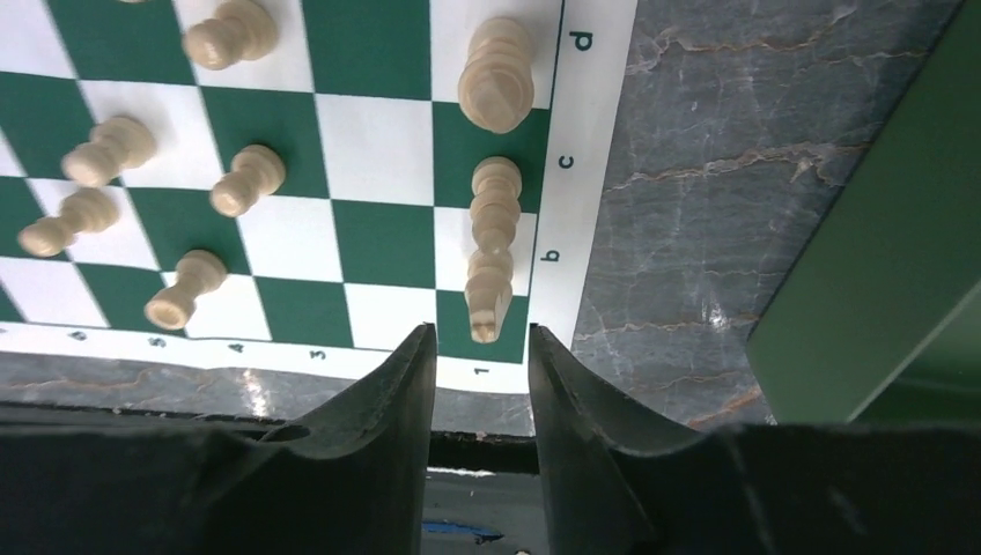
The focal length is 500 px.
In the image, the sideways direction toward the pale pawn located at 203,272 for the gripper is left.
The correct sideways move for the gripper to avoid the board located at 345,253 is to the right.
